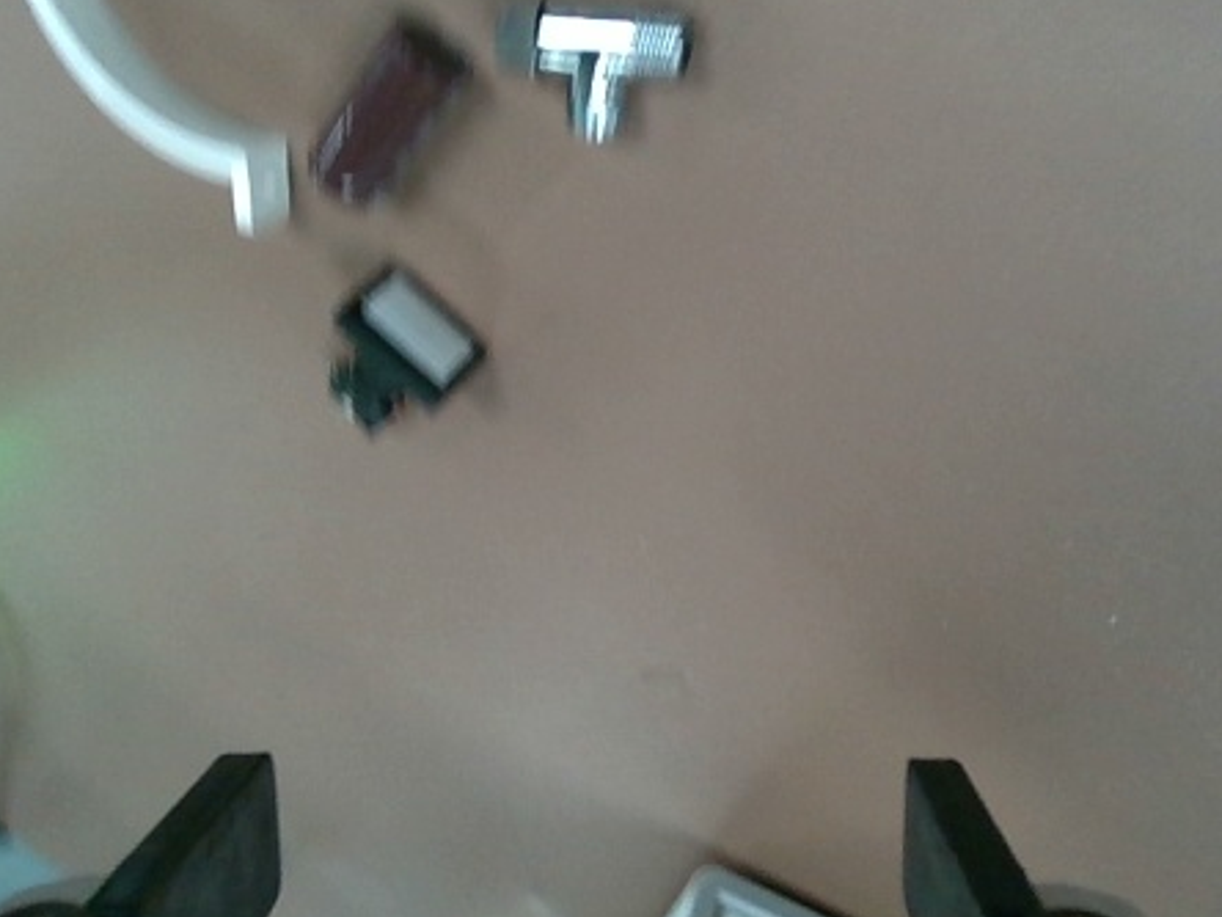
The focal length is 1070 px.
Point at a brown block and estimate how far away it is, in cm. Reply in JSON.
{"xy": [389, 114], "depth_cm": 34.2}
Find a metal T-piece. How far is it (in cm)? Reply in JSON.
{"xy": [604, 45], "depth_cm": 31.5}
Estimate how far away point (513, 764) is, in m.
0.52
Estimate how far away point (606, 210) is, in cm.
36.2
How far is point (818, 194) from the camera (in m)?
0.34
